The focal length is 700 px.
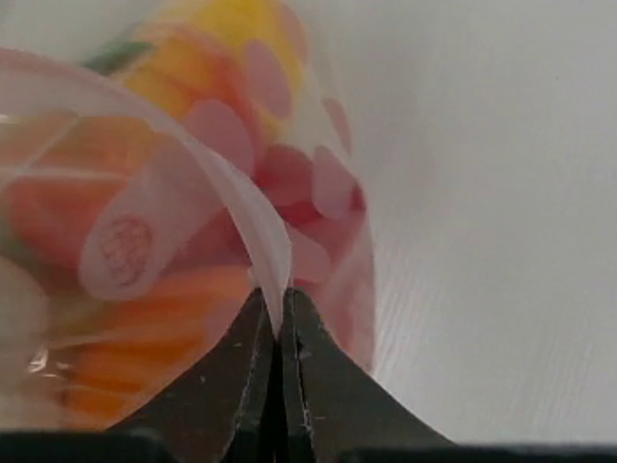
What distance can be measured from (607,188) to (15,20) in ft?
1.064

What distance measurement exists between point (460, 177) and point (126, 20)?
19.1cm

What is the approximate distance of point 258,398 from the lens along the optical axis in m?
0.091

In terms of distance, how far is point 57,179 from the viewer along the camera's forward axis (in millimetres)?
147

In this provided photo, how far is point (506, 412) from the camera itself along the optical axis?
1.247ft

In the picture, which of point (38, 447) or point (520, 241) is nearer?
point (38, 447)

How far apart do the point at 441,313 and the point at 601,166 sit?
12.2 cm

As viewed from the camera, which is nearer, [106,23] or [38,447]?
[38,447]

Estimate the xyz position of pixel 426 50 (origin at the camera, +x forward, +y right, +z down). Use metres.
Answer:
(0.366, 0.063, -0.096)

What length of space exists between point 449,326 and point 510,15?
171mm

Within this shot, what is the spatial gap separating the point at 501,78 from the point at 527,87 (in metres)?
0.016

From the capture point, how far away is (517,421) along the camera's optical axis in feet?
1.250

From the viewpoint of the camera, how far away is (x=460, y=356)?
375 millimetres

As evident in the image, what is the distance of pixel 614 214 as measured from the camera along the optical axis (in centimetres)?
38.6

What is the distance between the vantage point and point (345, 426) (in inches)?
3.19

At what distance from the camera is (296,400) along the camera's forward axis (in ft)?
0.297

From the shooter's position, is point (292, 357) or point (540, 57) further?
point (540, 57)

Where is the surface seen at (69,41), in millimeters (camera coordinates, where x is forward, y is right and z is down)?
(339, -119, -95)

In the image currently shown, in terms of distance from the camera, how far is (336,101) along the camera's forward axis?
359mm

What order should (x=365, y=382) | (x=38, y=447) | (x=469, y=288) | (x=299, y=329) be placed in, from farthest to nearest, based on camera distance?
(x=469, y=288) → (x=299, y=329) → (x=365, y=382) → (x=38, y=447)

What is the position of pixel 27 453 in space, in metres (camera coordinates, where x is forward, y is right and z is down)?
(0.034, -0.014, 0.011)

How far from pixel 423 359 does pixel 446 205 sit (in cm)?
8.3

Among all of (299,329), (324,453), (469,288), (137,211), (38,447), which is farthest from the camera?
(469,288)
